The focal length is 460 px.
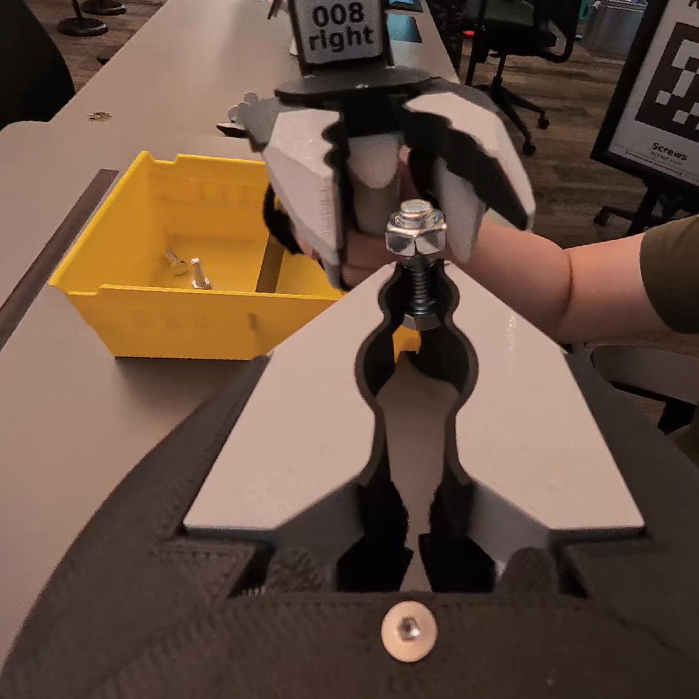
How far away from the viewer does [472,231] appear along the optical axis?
0.174 m

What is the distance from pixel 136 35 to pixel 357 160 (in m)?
1.189

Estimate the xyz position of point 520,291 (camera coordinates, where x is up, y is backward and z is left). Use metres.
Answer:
(0.058, -0.430, -0.170)

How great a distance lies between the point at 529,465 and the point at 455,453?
0.46 inches

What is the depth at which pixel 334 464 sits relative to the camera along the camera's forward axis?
76 mm

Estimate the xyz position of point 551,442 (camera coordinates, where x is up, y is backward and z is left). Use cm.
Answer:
(-1.5, -7.3, -3.4)

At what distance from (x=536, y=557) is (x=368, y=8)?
0.239 meters

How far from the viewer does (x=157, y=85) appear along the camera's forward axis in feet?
3.074

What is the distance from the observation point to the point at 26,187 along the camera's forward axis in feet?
2.120

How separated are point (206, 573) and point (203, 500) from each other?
1.1 cm

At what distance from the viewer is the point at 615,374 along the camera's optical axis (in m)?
0.607

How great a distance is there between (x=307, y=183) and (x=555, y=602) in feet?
0.398

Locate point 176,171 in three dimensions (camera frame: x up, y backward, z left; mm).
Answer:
(197, -528, 181)

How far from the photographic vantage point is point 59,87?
1080 mm

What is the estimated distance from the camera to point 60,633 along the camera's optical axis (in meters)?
0.063

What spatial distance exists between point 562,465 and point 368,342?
0.151 feet

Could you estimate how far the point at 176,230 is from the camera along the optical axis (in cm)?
58.1

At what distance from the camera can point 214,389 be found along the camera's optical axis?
0.456 metres
